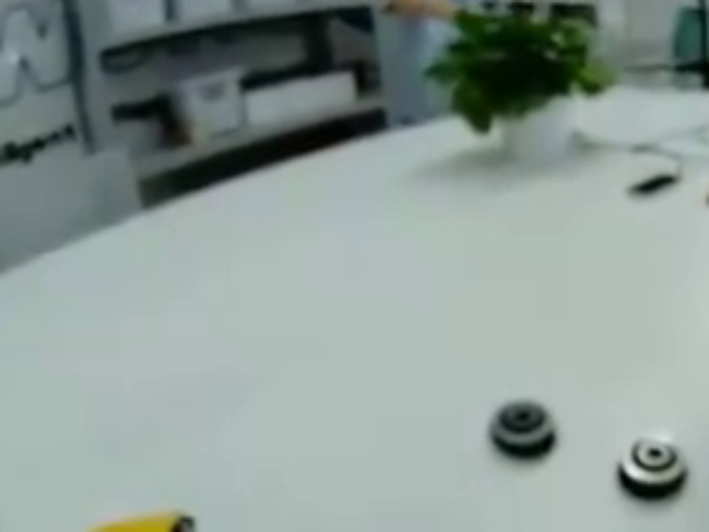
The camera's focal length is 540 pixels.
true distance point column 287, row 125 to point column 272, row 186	1.50 m
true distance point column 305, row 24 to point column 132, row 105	1.12 m
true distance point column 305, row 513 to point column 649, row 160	0.89 m
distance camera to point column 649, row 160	0.89 m
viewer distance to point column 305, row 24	2.99 m
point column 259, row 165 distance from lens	2.98 m
